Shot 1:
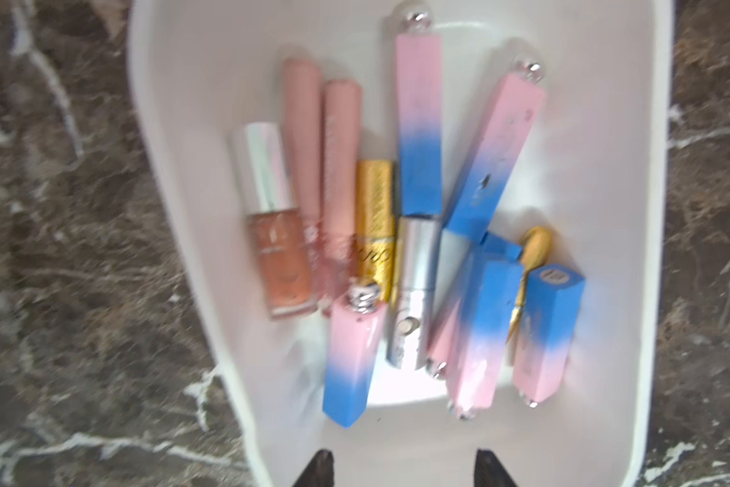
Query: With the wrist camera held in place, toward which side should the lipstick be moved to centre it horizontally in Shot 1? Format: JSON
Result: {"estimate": "left"}
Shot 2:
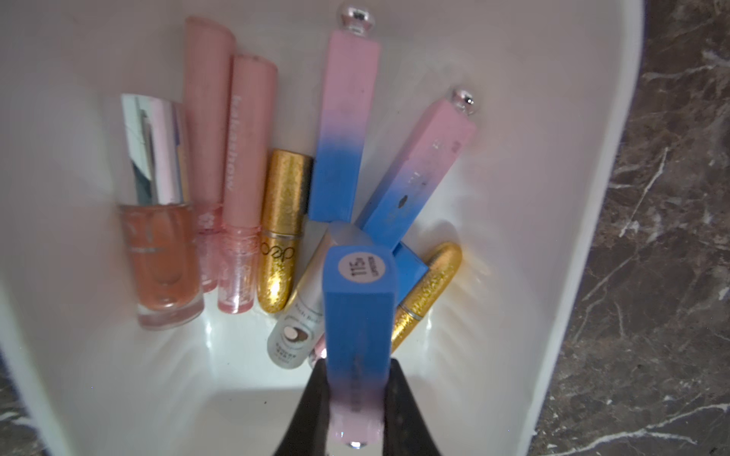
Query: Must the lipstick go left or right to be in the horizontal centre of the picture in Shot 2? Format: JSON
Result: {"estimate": "right"}
